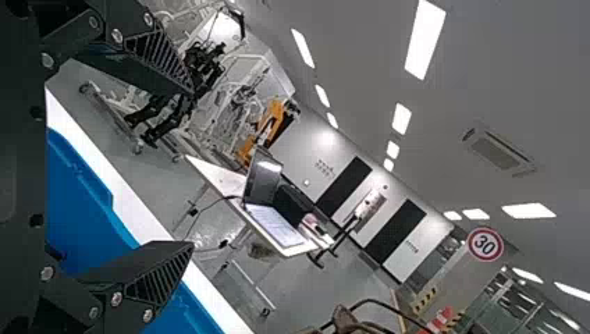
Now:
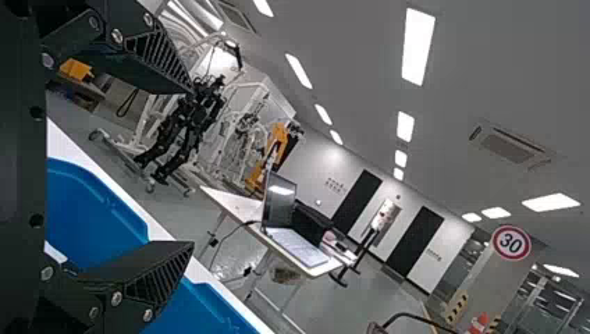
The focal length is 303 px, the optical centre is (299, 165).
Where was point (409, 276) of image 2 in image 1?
[385, 264]
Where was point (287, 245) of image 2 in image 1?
[264, 223]
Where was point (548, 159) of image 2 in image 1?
[533, 169]
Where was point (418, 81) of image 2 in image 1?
[420, 75]
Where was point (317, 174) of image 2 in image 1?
[309, 155]
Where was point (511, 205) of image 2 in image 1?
[491, 208]
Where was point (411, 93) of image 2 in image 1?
[412, 87]
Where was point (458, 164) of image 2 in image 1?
[447, 163]
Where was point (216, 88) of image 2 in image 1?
[215, 55]
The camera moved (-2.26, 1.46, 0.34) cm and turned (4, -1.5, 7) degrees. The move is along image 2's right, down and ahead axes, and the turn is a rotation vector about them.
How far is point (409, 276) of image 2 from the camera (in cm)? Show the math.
In image 1: (385, 264)
Lens distortion: small
With the camera's turn undone = (385, 264) rotated by (-4, 1.5, -7) degrees = (409, 277)
Parallax in y = 277 − 276 = 1 px, too small to triangulate
Estimated depth ≈ 757.7 cm
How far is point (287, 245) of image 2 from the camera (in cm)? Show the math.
In image 1: (264, 223)
Lens distortion: small
With the camera's turn undone = (264, 223) rotated by (-4, 1.5, -7) degrees = (280, 248)
Parallax in x = 280 − 287 = -7 px, too small to triangulate
Estimated depth ≈ 116.3 cm
